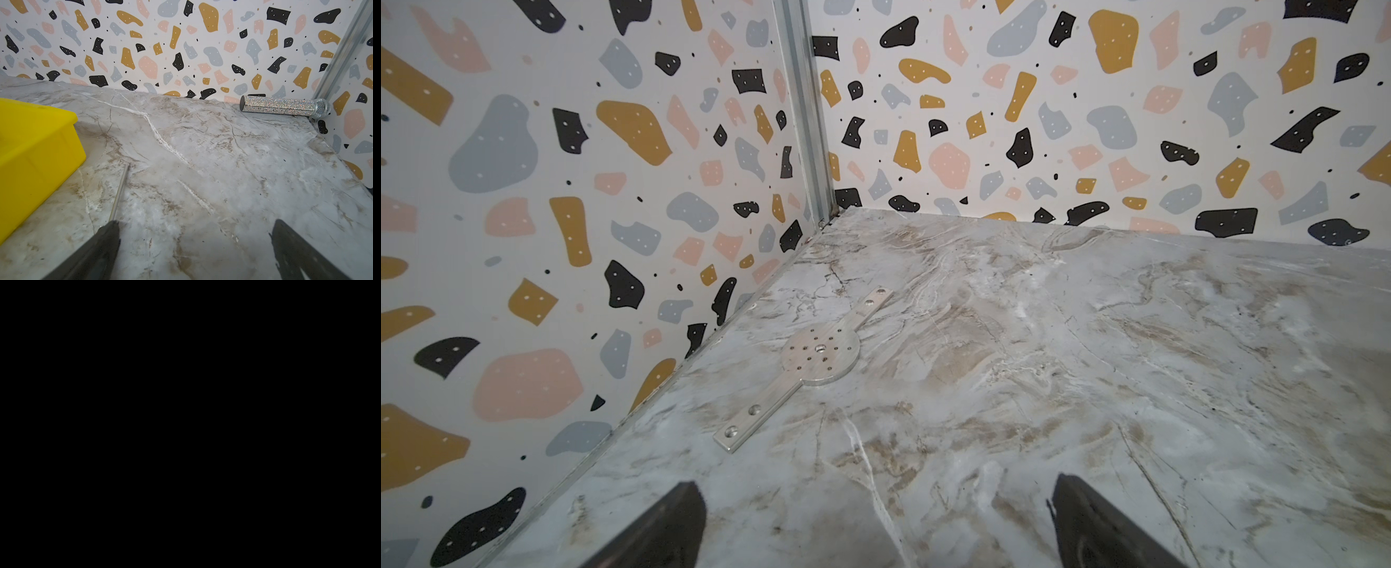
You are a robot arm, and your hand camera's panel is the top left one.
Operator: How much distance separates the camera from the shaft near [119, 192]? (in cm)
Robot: 21.3
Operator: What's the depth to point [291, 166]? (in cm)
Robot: 26.4
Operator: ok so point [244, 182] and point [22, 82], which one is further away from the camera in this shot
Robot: point [22, 82]
